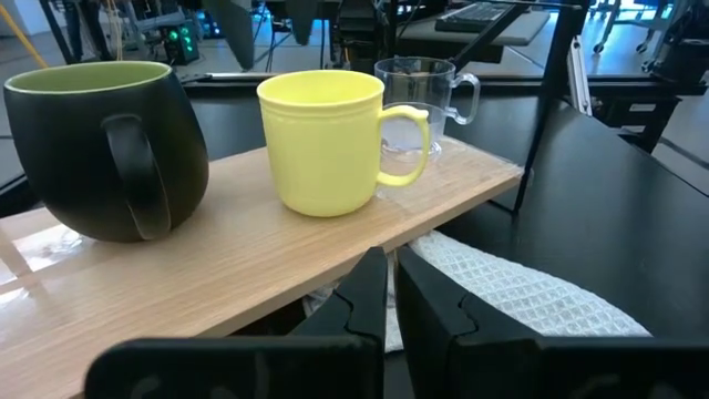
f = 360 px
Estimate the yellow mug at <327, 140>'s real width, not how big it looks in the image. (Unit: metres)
I'd put it at 0.115 metres.
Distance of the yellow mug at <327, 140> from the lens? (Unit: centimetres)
Around 24.0 centimetres.
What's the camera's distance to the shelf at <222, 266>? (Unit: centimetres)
Roughly 23.2 centimetres from the viewpoint.
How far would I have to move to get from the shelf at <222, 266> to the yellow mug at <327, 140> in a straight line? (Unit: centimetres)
I get 10.8 centimetres.
